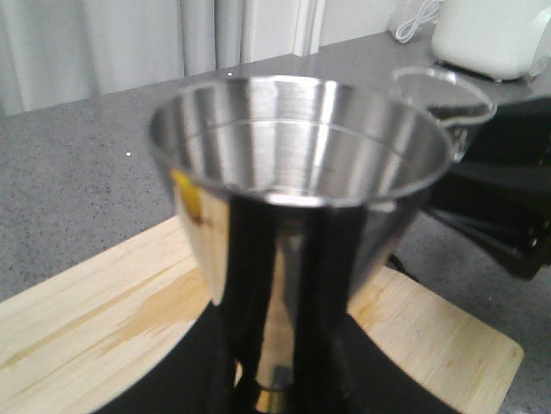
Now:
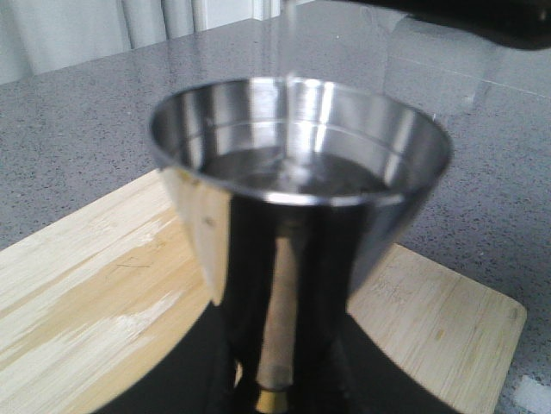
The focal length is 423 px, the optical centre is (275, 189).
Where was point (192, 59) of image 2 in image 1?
hidden
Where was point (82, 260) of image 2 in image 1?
[159, 270]
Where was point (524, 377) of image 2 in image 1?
[517, 405]
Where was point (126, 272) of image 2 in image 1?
[195, 284]
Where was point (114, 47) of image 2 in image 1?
[170, 74]
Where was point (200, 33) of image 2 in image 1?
[245, 65]
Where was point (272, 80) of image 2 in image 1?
moved
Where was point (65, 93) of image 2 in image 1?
[129, 115]
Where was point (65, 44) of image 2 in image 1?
[130, 69]
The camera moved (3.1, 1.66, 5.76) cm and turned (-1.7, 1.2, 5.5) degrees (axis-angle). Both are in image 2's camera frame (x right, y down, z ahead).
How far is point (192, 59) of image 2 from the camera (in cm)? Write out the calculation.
In image 1: hidden, so can't triangulate
Depth ≈ 61.5 cm
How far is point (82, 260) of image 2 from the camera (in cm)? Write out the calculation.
In image 1: (159, 270)
Lens distortion: small
With the camera's turn undone = (159, 270) rotated by (1.7, -1.2, -5.5) degrees = (158, 269)
Disparity in x = 158 - 82 = 76 px
Pixels from centre = 158 - 275 = -117 px
Depth = (focal length * move right - pixels from centre * move ahead) / disparity = (423 * 3.1 - (-117) * 5.76) / 76 = (1311.3 - (-673.92)) / 76 = 1985.22 / 76 = 26.1 cm
